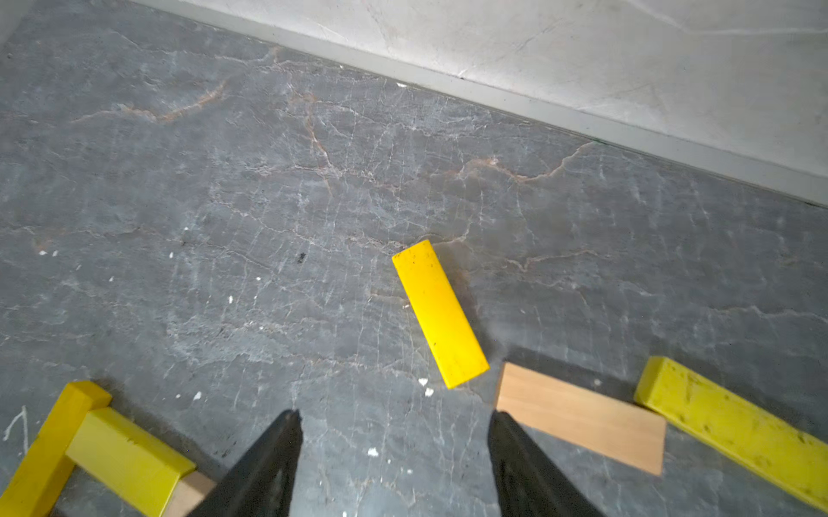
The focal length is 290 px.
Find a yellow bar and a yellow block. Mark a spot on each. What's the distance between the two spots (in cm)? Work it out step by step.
Yellow bar: at (116, 451), depth ≈ 20.0 cm
Yellow block: at (446, 329), depth ≈ 19.2 cm
Difference in the image plane ≈ 24.1 cm
Depth difference = 20.0 − 19.2 = 0.8 cm
Straight-line distance = √(difference in the image plane² + depth difference²) = √(24.1² + 0.8²) = 24.1 cm
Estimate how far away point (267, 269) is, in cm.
23.6
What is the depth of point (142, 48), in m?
0.328
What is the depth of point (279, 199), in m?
0.252
